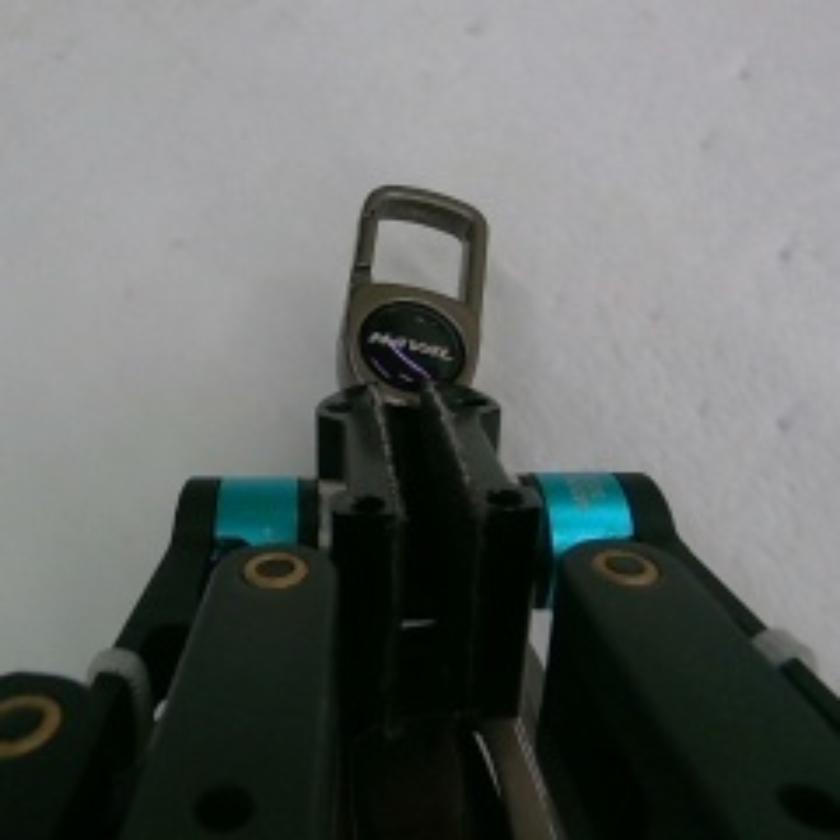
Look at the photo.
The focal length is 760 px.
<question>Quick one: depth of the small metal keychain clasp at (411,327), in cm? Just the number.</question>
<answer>12.2</answer>
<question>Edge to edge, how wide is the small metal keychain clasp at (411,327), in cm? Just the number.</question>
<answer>2.1</answer>
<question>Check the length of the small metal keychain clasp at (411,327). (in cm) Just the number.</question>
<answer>3.4</answer>
